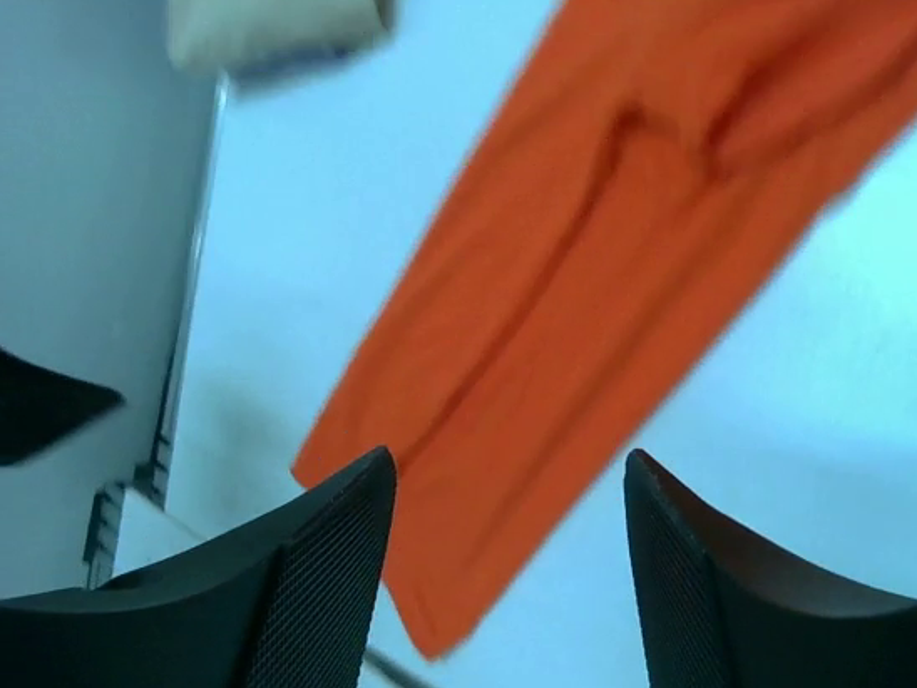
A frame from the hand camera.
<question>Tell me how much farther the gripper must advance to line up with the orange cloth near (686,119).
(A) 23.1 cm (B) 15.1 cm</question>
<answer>A</answer>
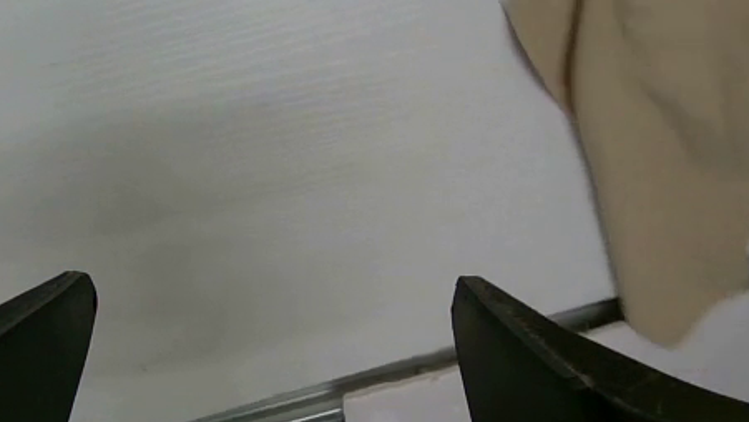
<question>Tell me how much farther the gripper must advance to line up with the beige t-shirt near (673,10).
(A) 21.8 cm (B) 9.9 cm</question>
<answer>A</answer>
